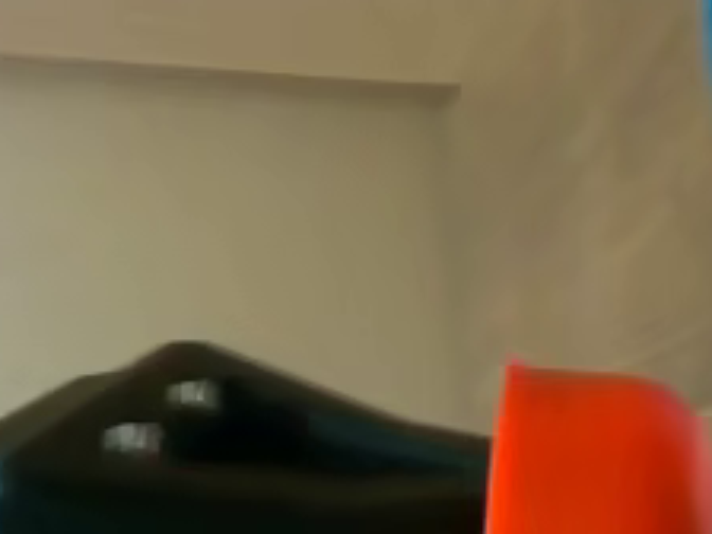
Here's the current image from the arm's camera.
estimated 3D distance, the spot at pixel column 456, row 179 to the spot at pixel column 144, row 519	90.9cm
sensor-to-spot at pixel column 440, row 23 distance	86.2cm
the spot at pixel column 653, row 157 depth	58.6cm
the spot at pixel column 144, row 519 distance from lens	12.5cm
